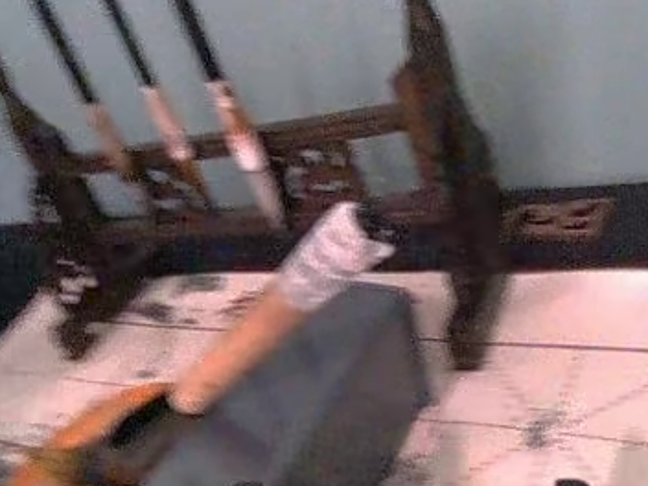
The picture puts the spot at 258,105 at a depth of 504 mm.
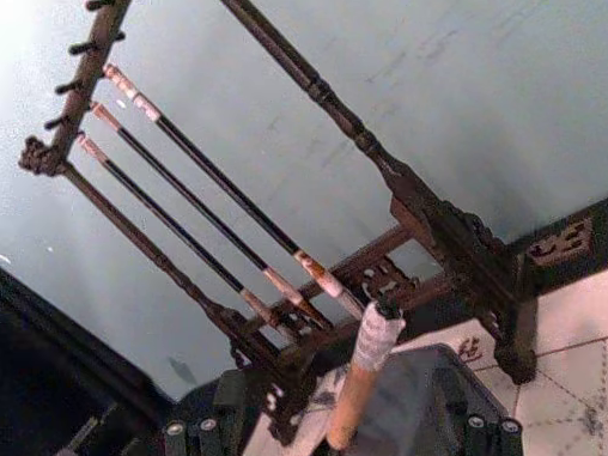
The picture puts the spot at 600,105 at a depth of 315 mm.
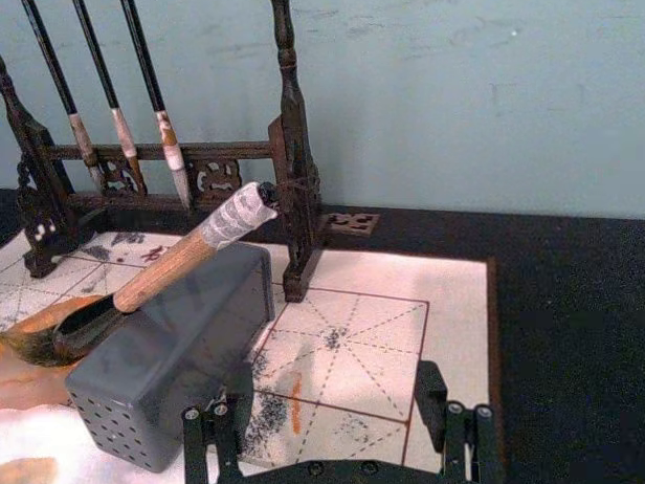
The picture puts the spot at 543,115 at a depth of 343 mm.
